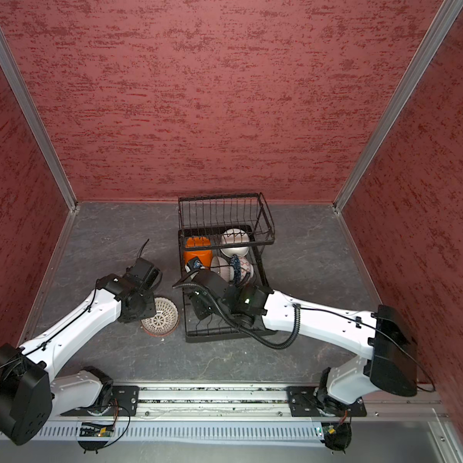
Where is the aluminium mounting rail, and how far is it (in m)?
(155, 401), 0.764 m
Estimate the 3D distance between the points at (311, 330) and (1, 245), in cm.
84.5
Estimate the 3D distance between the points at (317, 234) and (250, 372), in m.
0.62
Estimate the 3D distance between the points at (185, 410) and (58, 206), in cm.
89.9
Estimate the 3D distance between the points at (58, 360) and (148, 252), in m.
0.64
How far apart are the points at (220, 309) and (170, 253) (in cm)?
52.7
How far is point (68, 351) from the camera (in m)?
0.46
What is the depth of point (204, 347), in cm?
84.8
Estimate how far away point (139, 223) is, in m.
1.18
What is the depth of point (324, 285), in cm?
99.2
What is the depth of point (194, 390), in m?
0.78
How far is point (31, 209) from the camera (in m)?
0.97
